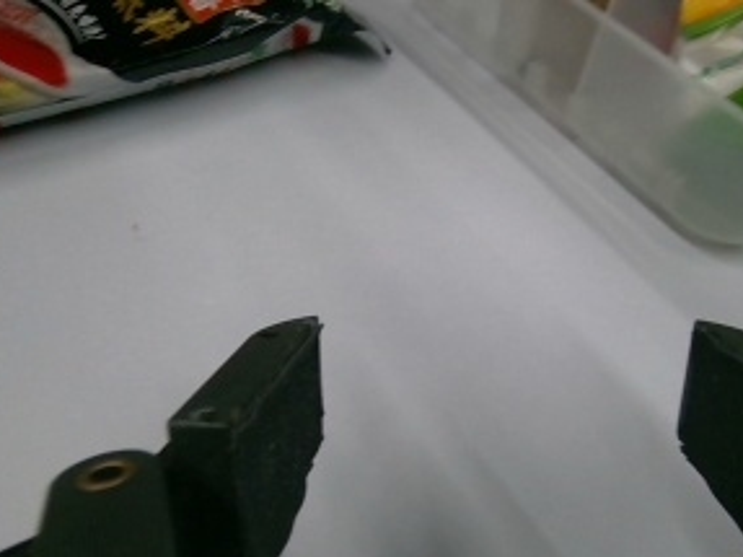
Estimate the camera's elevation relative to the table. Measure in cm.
13 cm.
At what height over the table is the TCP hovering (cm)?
4 cm.
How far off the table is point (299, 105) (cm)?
0 cm.
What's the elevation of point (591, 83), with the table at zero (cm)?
3 cm.
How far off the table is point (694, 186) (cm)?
2 cm.
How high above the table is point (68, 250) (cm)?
0 cm.
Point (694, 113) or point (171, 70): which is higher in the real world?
Point (694, 113).
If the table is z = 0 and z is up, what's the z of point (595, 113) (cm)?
2 cm.
